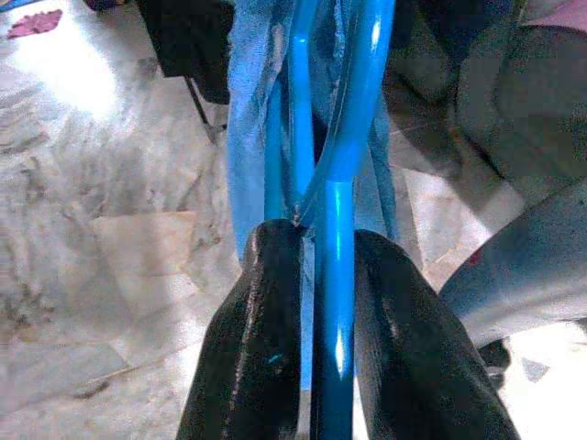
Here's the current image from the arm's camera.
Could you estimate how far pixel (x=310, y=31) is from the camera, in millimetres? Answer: 144
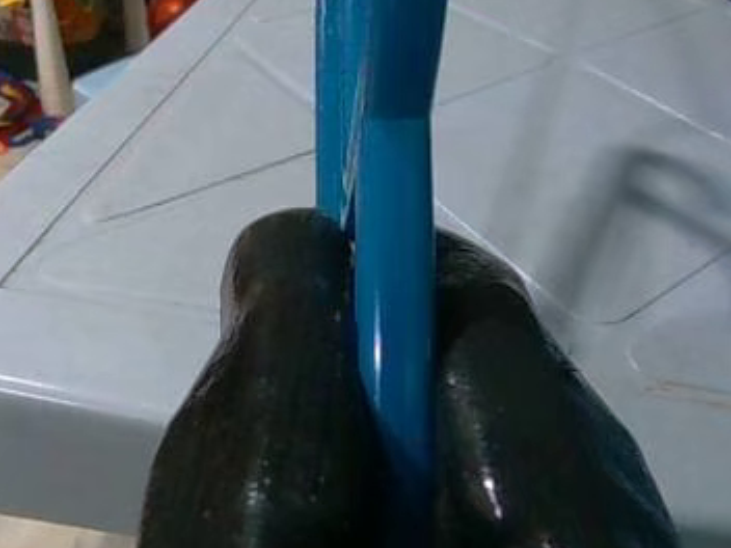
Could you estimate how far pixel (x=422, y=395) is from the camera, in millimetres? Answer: 67
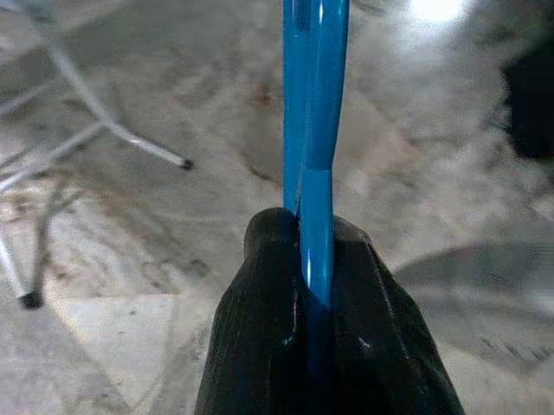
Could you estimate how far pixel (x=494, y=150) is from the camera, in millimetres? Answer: 1101
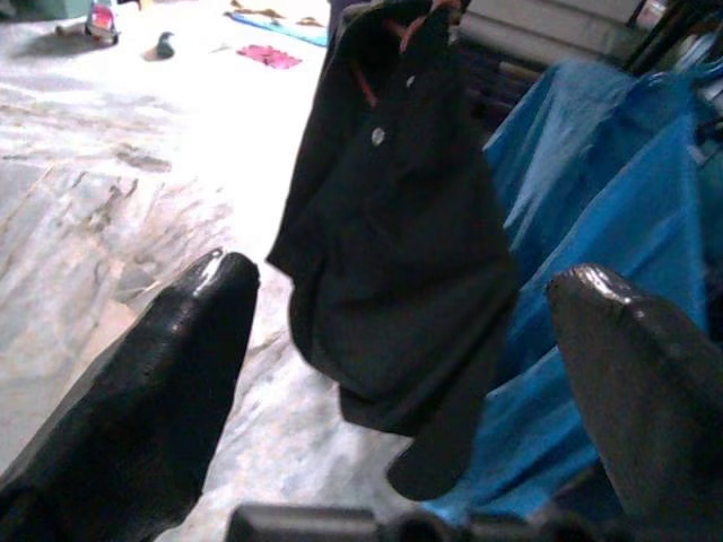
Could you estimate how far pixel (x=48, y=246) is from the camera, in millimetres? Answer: 1044
